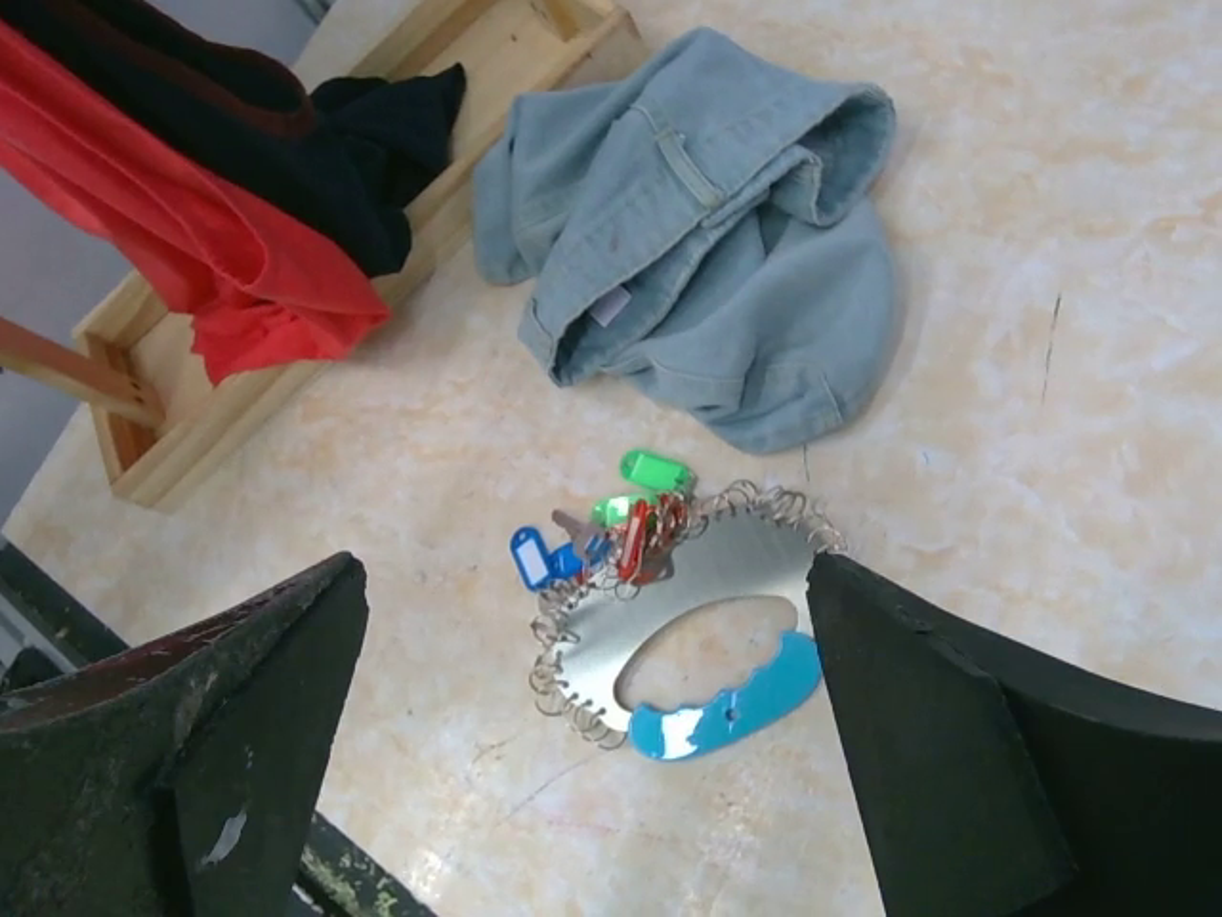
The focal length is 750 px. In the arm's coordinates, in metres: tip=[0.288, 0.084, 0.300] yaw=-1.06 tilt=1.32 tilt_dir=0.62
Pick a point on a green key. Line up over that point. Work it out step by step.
Green key: pixel (655, 472)
Spot straight below the gripper: (805, 716)
Offset right in the picture ~ -0.078 m
Offset up in the picture ~ 0.149 m
Picture right, in the arm's axes = (cos(yaw), sin(yaw)) = (cos(-1.06), sin(-1.06)) = (0.489, -0.872)
Picture up, in the arm's axes = (-sin(yaw), cos(yaw)) = (0.872, 0.489)
Move = offset right * picture right + offset up * picture up = -0.078 * (0.489, -0.872) + 0.149 * (0.872, 0.489) = (0.092, 0.141) m
Goal = tip + move = (0.288, 0.084) + (0.092, 0.141) = (0.380, 0.225) m
Distance to move = sqrt(0.092**2 + 0.141**2) = 0.168 m
Already lined up (within 0.02 m)? 0.168 >= 0.02, so no
